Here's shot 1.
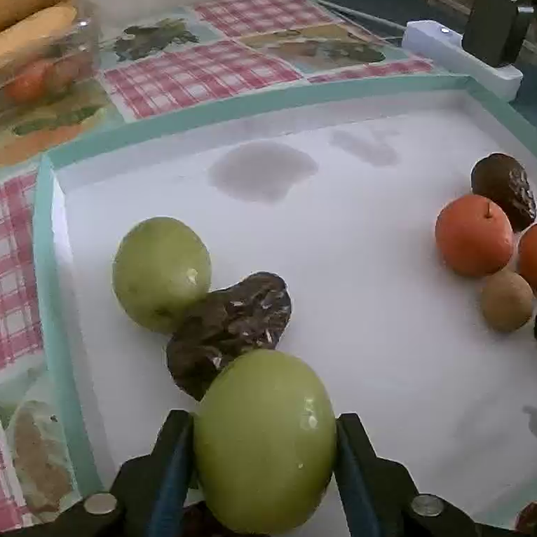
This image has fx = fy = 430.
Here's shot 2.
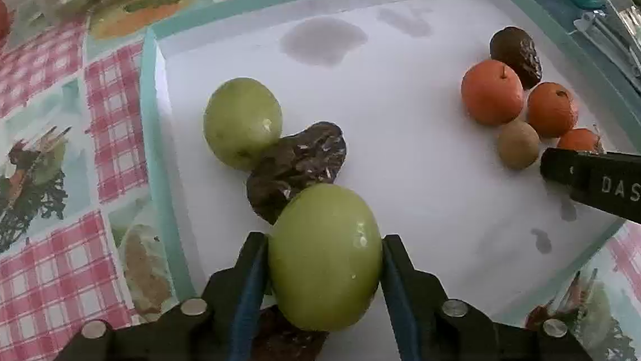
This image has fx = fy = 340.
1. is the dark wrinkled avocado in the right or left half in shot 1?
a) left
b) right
b
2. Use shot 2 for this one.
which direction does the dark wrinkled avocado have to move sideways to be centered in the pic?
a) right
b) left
b
